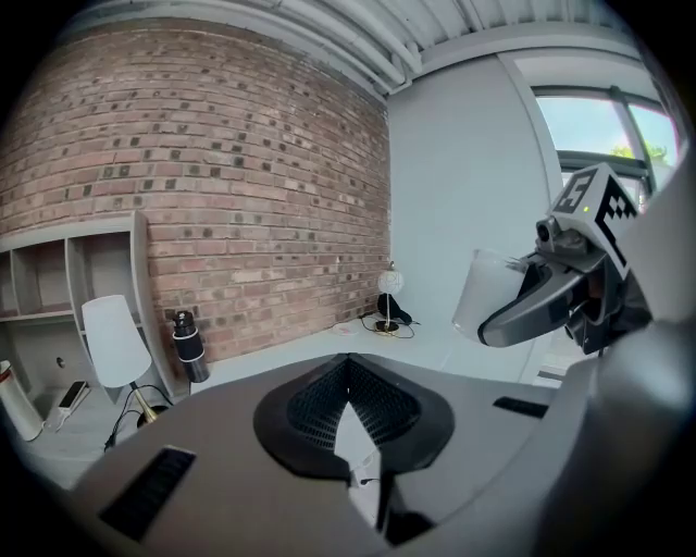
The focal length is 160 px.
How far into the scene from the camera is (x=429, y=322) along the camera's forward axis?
1.02m

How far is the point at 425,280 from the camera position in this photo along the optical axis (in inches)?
41.26

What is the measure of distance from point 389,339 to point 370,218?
762mm

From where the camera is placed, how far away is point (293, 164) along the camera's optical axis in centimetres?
65.0

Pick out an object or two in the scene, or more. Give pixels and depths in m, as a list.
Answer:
- cup (485, 292): 0.113 m

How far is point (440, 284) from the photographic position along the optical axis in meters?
0.97

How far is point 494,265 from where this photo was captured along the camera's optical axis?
0.11m

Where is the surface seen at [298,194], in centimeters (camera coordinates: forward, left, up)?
(69.6, 22.3, 38.2)

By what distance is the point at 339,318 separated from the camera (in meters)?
0.97

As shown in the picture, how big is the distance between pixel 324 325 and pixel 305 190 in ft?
2.35

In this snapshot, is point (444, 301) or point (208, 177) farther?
point (444, 301)

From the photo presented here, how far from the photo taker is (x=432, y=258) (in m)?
1.00

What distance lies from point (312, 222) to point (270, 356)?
644mm

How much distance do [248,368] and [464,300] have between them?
2.347 feet

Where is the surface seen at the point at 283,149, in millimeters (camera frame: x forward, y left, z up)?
(604, 287, 575)

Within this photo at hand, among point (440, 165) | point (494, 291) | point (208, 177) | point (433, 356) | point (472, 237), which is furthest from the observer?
point (440, 165)

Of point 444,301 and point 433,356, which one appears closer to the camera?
point 433,356

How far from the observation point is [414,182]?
40.52 inches
